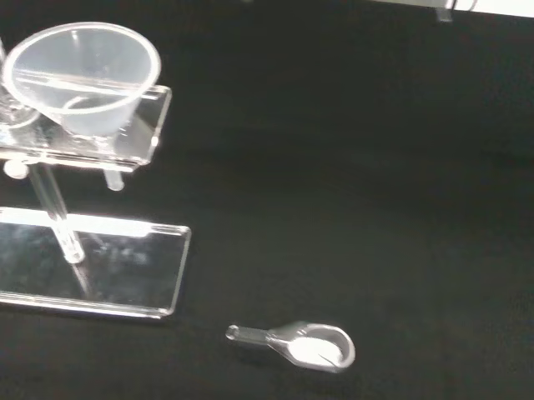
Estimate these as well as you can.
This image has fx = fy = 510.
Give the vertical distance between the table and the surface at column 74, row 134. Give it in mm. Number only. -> 186
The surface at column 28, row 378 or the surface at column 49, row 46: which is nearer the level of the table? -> surface at column 28, row 378
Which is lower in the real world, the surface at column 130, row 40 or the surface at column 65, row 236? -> surface at column 65, row 236
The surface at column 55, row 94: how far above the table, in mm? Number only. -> 206
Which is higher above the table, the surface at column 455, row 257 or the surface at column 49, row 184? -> surface at column 49, row 184
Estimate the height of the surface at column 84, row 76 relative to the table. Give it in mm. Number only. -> 200
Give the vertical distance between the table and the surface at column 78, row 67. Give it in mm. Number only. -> 204
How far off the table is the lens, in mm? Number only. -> 414
